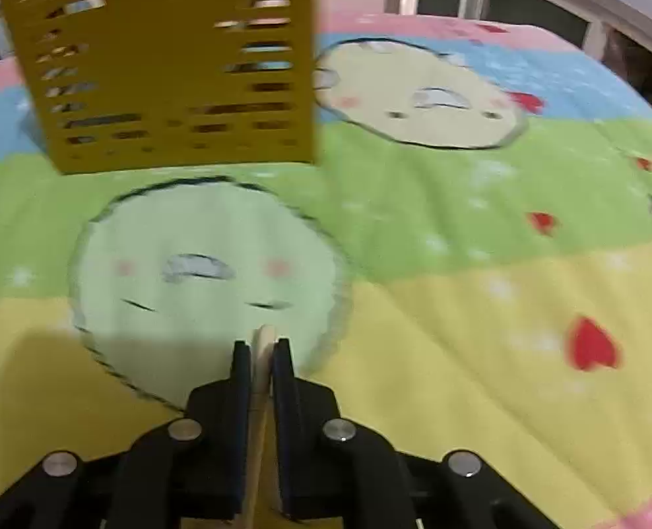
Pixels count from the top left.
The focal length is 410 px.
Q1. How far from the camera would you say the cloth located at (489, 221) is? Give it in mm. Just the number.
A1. 178

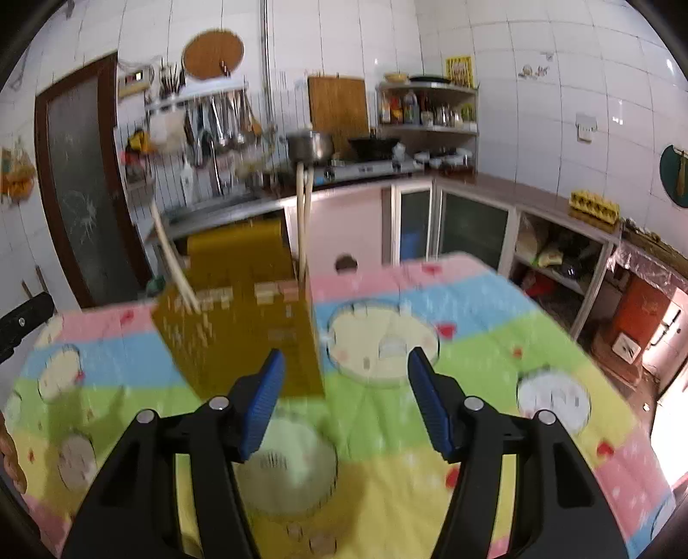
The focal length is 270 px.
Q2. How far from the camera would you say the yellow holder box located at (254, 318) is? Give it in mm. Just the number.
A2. 209

